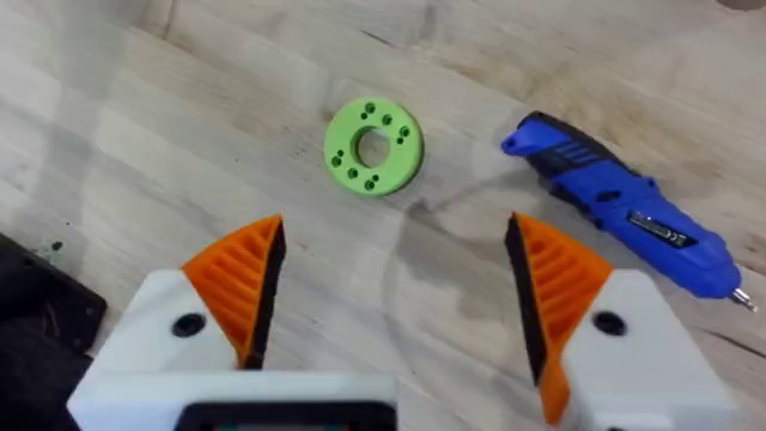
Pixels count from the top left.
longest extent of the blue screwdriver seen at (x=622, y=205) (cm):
20.0
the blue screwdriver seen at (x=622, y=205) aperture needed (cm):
4.9
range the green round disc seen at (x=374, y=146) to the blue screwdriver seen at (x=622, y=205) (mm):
215
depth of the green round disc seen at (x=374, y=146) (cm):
41.3
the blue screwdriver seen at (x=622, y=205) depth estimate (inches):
13.1
